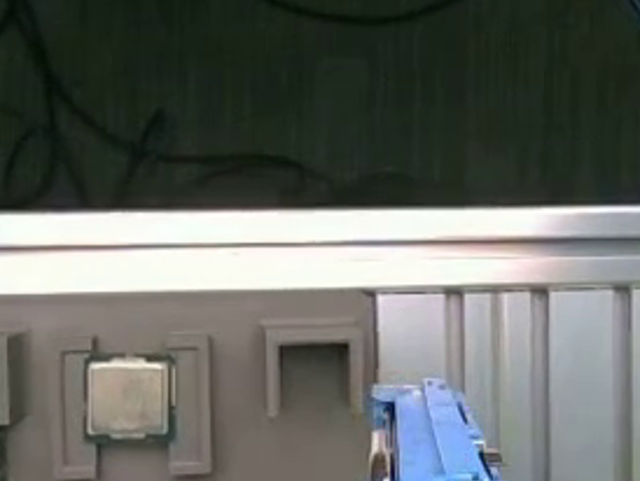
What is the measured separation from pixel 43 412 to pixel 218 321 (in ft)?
0.27

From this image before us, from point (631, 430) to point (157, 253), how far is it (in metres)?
0.23

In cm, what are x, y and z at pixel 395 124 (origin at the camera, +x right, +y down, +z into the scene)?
(10.5, -15.7, 126.6)

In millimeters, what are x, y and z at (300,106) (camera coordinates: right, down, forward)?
(-25, -180, 1258)

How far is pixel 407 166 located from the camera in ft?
4.16

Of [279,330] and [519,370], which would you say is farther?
[519,370]

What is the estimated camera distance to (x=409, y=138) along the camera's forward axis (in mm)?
1267

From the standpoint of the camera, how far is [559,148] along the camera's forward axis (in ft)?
4.20

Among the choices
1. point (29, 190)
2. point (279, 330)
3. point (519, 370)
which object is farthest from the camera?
point (29, 190)

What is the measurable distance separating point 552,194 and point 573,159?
0.06 metres

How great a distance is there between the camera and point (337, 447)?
1.321 feet

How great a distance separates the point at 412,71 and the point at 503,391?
2.968 ft

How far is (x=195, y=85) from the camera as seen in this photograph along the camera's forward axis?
4.098 feet

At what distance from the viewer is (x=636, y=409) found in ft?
1.37

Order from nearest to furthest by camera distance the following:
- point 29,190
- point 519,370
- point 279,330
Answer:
point 279,330
point 519,370
point 29,190

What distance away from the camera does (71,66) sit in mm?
1240

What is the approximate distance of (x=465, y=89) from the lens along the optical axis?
50.14 inches

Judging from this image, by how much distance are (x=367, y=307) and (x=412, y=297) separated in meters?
0.02

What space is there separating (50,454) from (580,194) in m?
1.02

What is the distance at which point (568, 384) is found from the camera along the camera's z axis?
16.46 inches

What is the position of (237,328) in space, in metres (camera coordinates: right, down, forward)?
(-0.035, 0.038, 0.401)

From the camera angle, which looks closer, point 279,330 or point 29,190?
point 279,330
